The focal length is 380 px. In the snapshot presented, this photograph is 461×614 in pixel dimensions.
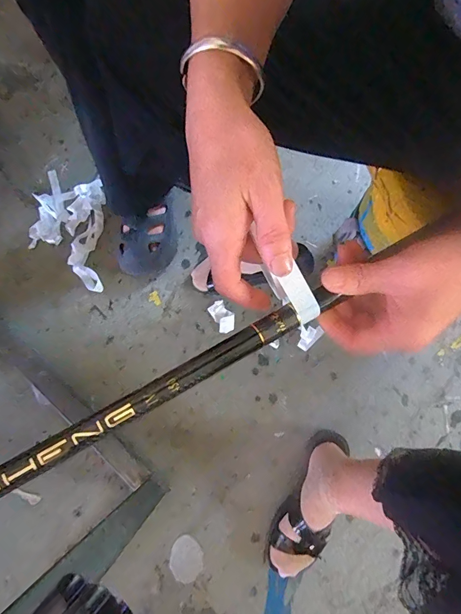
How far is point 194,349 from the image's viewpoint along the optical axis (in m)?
0.728

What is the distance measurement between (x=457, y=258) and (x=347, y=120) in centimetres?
24.7

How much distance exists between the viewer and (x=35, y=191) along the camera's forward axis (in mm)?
831

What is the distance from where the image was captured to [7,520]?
657 millimetres

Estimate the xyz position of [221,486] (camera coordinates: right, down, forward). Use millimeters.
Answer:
(-16, 322, 672)

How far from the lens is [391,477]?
42.0 centimetres

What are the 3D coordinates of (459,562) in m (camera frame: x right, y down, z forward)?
(0.189, 0.211, 0.310)

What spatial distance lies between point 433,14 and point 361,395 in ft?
1.868

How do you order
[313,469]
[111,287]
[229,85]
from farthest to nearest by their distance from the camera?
[111,287]
[313,469]
[229,85]

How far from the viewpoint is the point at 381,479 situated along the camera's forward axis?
42.7cm

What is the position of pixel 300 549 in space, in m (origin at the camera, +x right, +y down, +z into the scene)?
(0.114, 0.393, 0.610)

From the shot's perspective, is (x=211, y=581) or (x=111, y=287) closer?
(x=211, y=581)

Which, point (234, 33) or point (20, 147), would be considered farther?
point (20, 147)

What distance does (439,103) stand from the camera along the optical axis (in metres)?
0.376

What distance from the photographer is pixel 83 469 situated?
2.263 ft

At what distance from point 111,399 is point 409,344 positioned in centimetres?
58.6

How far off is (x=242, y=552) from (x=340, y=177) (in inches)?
29.29

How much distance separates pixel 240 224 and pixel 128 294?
1.851 ft

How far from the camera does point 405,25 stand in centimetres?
36.8

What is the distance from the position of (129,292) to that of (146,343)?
0.364ft

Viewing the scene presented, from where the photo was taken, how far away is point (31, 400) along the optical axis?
0.709 m

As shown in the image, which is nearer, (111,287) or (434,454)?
(434,454)

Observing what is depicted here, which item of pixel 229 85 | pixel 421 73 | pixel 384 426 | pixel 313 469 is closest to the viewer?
pixel 229 85
